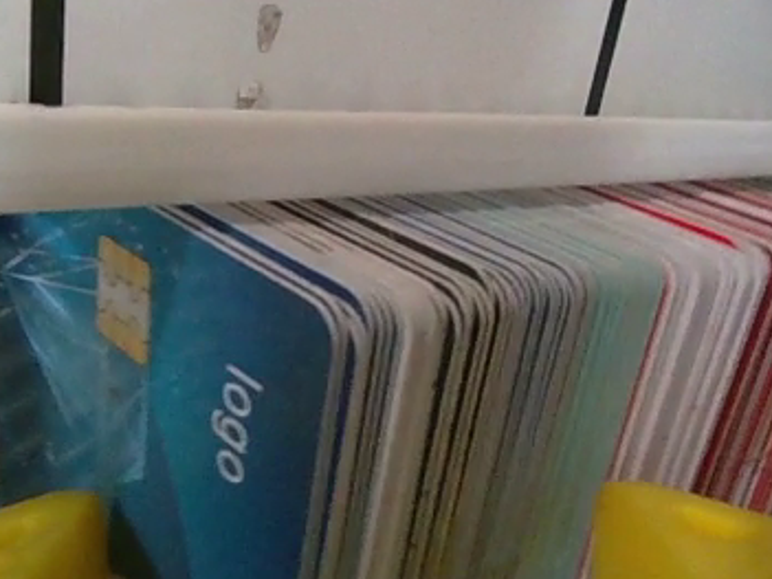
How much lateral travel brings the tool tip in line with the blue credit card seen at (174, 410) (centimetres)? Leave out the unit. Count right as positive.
-1.5
